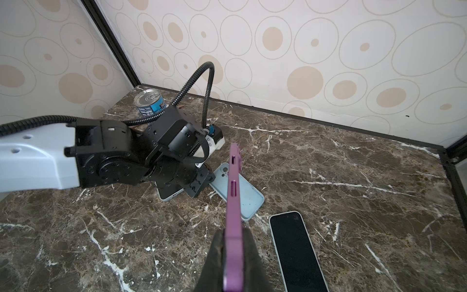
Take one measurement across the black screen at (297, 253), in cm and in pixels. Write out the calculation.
Real span ≈ 7.4 cm
Opposite edges: (277, 259), (313, 250)
Span in pixels = √((313 − 277)² + (259 − 250)²) = 37 px
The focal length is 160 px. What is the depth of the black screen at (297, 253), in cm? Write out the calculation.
Depth = focal length × real span / span in pixels = 160 × 7.4 / 37 = 32.0 cm
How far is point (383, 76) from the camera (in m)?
0.410
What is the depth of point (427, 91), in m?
0.394
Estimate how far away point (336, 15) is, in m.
0.367
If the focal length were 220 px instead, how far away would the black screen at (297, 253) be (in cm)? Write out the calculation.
Depth = focal length × real span / span in pixels = 220 × 7.4 / 37 = 44.0 cm
